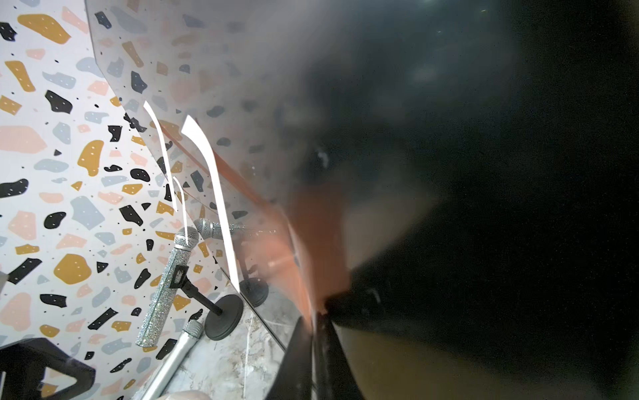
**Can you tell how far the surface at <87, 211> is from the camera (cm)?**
approximately 50.8 centimetres

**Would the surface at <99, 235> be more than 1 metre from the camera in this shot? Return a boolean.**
false

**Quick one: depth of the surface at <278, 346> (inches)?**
approximately 19.9 inches

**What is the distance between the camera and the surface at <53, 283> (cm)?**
approximately 48.5 centimetres

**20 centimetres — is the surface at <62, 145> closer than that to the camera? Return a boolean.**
false

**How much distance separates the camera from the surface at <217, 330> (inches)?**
approximately 23.2 inches

